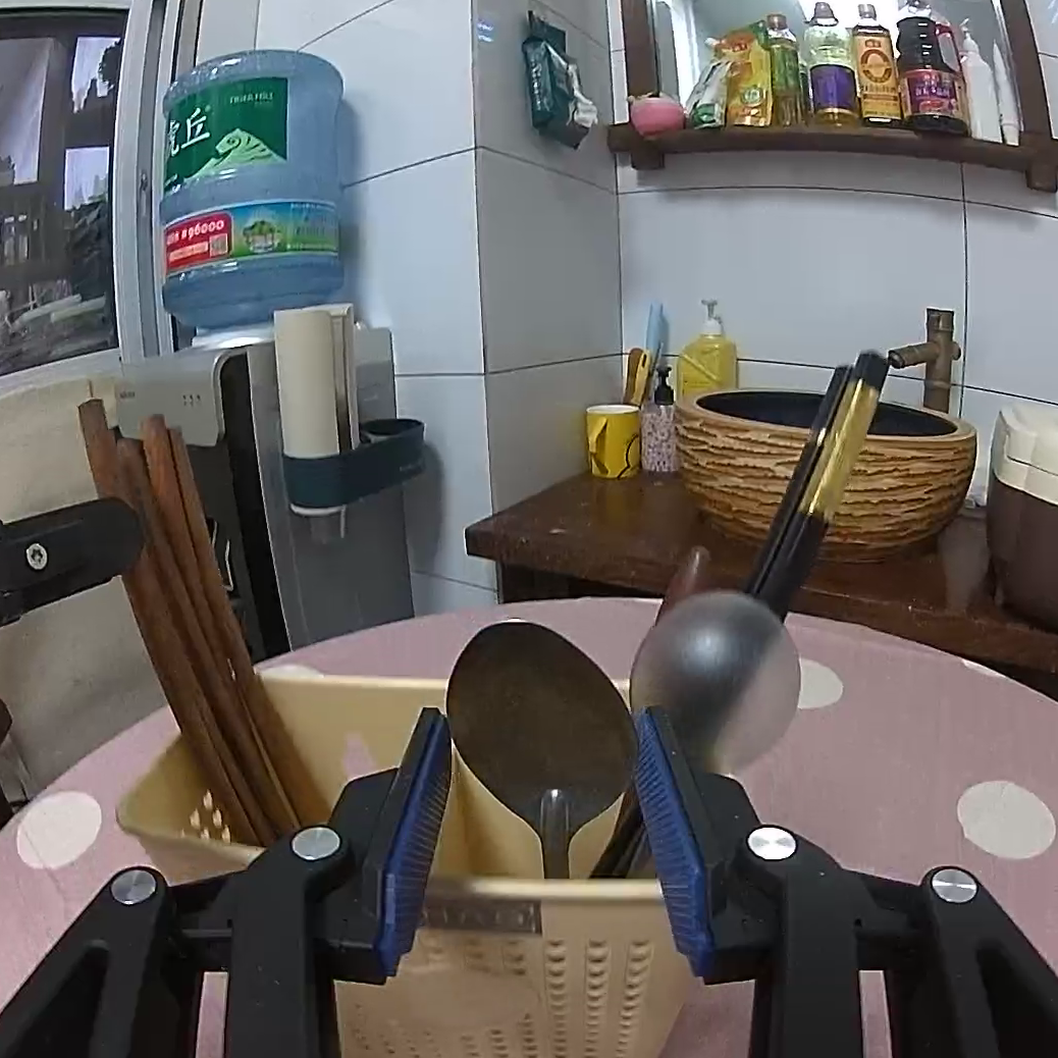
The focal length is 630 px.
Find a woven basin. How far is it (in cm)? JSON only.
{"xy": [736, 439], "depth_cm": 60.6}
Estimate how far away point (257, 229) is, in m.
0.63
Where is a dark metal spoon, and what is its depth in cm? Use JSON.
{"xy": [538, 720], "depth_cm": 12.4}
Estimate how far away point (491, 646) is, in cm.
12.6
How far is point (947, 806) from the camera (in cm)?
28.9
